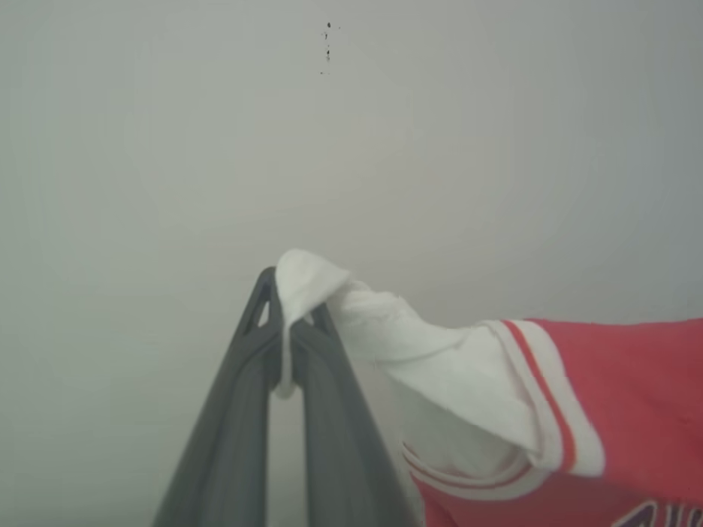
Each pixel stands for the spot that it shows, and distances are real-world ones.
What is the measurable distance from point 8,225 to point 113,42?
0.744 ft

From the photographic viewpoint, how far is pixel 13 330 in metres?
0.38

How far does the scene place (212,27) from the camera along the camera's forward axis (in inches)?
13.48

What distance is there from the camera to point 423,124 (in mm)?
436

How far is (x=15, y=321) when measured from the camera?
0.37m

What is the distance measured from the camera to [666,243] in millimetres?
588

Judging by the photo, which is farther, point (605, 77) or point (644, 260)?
point (644, 260)

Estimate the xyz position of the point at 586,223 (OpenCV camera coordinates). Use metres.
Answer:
(0.318, -0.056, 0.540)

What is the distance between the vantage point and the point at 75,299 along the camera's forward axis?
385 millimetres

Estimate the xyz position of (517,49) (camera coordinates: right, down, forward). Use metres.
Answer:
(0.190, -0.246, 0.435)

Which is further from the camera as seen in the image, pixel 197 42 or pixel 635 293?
pixel 635 293

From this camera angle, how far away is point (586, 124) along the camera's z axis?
49.4cm

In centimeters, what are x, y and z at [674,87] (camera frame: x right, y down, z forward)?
(42.3, -23.2, 50.9)

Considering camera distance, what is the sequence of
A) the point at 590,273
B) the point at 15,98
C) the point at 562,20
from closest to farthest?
the point at 15,98 → the point at 562,20 → the point at 590,273

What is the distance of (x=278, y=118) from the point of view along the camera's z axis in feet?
1.27

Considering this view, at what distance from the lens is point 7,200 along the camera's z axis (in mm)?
336

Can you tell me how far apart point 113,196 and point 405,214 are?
1.108ft

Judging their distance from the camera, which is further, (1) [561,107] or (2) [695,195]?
(2) [695,195]

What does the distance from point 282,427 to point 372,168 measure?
1.204ft

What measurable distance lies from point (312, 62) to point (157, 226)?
0.25 meters

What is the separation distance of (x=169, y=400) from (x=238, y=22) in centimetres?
45.5

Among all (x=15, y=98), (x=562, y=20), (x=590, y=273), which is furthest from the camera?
(x=590, y=273)

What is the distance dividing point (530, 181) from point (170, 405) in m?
0.55
